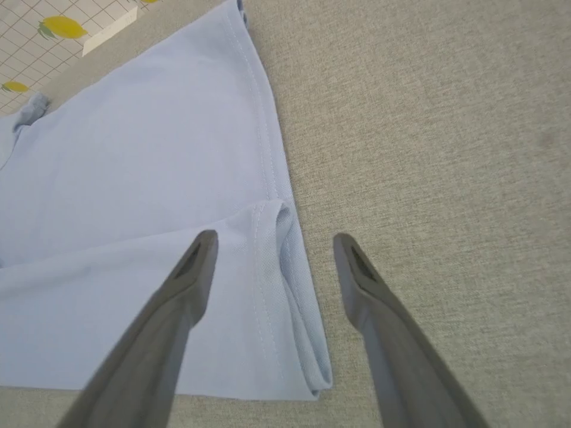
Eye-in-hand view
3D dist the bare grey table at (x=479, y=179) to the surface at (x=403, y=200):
3.6cm
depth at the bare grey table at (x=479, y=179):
14.8cm
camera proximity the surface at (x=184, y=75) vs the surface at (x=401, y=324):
The surface at (x=401, y=324)
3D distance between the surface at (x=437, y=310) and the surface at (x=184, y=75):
23.8cm
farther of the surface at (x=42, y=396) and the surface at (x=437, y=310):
The surface at (x=42, y=396)
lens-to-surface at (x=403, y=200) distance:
15.6cm
